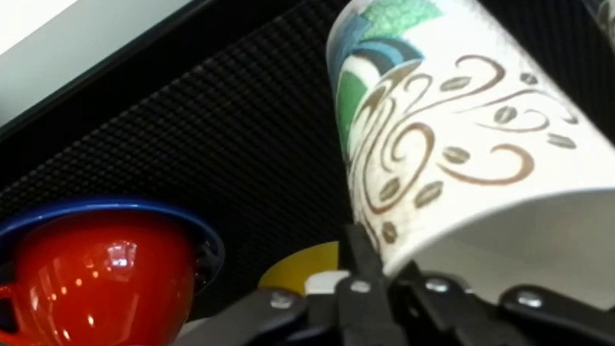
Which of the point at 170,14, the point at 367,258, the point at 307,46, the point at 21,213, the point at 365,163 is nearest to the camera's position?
the point at 367,258

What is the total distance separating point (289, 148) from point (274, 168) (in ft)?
0.054

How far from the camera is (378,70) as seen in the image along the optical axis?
183mm

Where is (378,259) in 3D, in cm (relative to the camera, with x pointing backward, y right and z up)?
(-14.8, 1.8, -2.3)

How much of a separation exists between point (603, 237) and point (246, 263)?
0.244m

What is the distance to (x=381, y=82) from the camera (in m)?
0.180

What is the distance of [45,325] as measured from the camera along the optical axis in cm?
25.8

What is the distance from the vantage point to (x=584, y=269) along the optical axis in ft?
0.578

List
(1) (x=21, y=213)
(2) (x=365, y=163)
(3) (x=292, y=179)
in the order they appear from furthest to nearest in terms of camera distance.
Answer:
(3) (x=292, y=179) → (1) (x=21, y=213) → (2) (x=365, y=163)

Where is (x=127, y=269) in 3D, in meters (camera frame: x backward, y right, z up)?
(-0.258, -0.085, -0.045)

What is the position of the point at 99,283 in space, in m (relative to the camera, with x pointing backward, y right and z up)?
(-0.253, -0.097, -0.051)

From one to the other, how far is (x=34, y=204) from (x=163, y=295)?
0.075 meters

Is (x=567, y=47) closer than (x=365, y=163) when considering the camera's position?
No

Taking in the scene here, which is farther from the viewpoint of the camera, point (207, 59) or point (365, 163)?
point (207, 59)

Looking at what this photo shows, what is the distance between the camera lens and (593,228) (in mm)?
168

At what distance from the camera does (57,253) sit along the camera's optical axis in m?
0.255

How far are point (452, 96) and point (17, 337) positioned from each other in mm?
235

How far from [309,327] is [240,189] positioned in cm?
18.3

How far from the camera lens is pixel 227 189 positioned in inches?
11.57

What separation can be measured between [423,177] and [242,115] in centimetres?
12.1

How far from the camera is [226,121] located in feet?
0.825

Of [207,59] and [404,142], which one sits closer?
[404,142]

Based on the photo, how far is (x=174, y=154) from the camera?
25.9 cm
